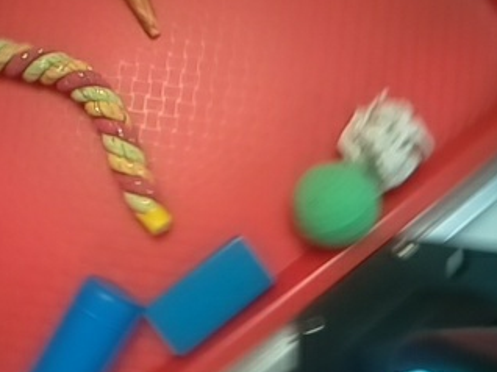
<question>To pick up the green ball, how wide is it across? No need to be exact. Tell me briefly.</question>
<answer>About 4 centimetres across.</answer>
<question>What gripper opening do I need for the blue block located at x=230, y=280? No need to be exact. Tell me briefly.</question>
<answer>About 3 centimetres.</answer>
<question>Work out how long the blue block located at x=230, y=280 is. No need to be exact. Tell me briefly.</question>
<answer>6 centimetres, roughly.</answer>
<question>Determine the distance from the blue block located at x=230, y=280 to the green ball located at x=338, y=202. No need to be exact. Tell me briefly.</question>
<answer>The distance is about 6 centimetres.</answer>
